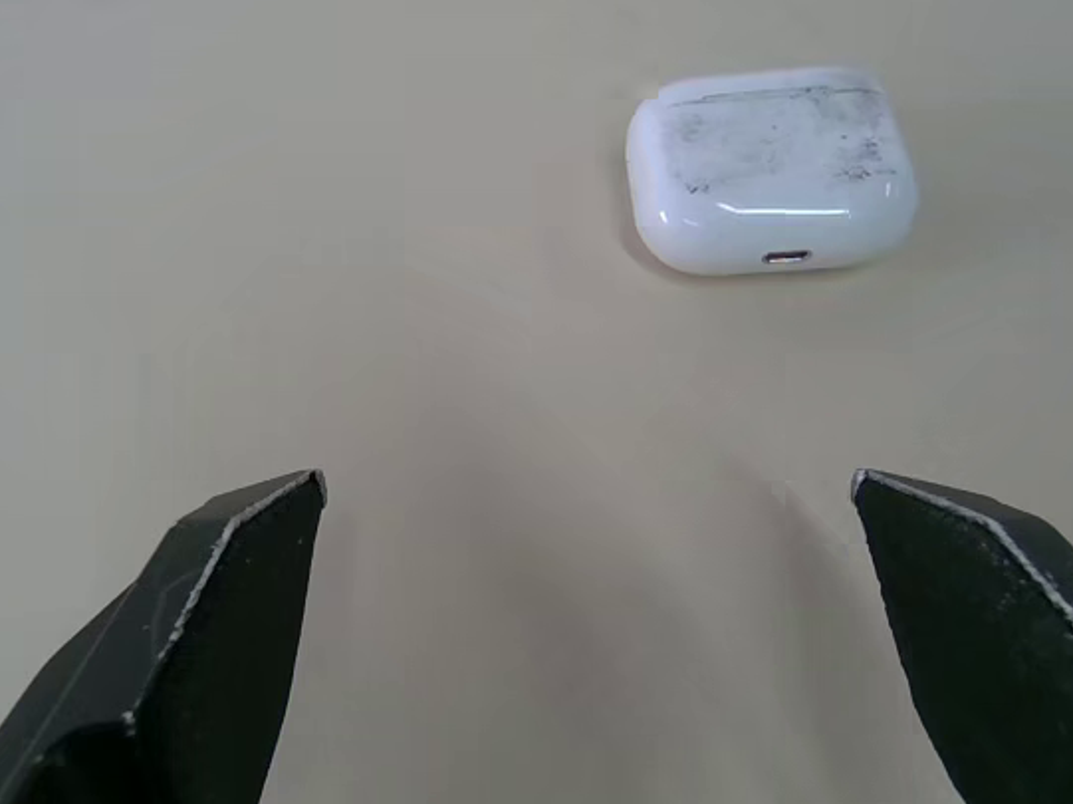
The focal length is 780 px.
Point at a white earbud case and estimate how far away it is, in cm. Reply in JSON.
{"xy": [766, 171], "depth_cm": 13.7}
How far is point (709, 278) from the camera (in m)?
0.143
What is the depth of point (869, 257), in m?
0.139
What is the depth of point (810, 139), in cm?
14.0
